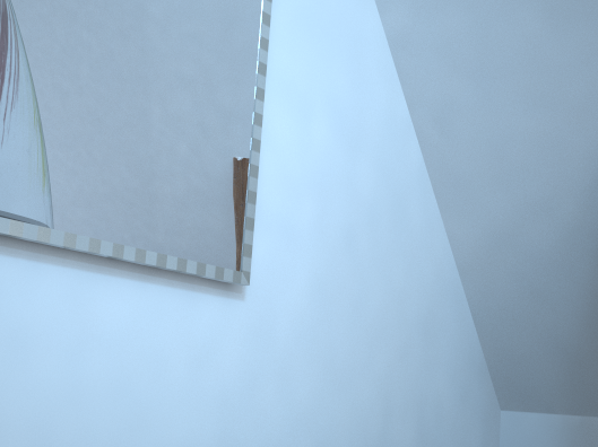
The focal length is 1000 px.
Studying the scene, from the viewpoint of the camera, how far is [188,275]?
8.27 ft

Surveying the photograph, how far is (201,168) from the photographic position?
2.53 m

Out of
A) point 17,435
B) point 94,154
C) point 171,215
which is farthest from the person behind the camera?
point 171,215

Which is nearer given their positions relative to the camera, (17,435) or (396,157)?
(17,435)

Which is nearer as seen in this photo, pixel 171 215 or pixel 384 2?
pixel 171 215

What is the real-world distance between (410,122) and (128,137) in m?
1.44

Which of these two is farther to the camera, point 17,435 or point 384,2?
point 384,2

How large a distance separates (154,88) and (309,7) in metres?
0.80

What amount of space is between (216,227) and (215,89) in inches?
14.0

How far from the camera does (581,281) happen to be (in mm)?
3515

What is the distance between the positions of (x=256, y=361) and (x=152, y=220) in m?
0.57

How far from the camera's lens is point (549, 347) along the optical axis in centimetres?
373

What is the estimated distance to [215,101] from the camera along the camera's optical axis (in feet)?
8.47

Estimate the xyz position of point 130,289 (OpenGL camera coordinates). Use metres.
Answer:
(-0.39, -0.15, -2.35)

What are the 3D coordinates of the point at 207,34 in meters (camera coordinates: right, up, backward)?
(-0.24, 0.49, -2.57)

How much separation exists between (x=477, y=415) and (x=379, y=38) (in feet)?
4.93

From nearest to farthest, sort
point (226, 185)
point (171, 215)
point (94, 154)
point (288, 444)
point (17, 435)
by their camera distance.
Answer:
point (17, 435) → point (94, 154) → point (171, 215) → point (226, 185) → point (288, 444)

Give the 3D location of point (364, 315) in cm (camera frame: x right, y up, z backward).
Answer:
(21, -29, -320)

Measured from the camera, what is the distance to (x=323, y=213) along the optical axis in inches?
119

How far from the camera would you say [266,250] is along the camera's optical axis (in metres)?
2.79

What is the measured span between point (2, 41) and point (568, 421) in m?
2.69

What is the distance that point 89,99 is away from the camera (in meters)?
2.22

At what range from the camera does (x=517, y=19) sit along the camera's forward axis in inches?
123
